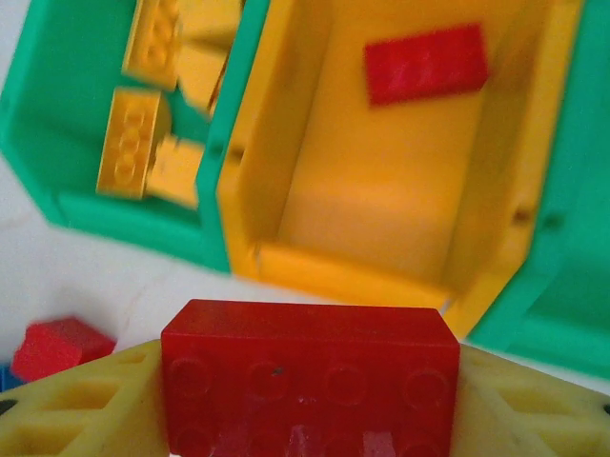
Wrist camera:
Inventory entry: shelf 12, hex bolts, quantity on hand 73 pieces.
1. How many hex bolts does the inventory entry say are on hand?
The entry says there are 73 pieces on hand.
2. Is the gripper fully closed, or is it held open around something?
Held open around something
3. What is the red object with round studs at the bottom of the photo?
It is a toy building brick.
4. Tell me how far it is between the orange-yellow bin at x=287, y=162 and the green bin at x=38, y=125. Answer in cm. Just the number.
13.0
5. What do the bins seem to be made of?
The bins seem to be made of plastic.
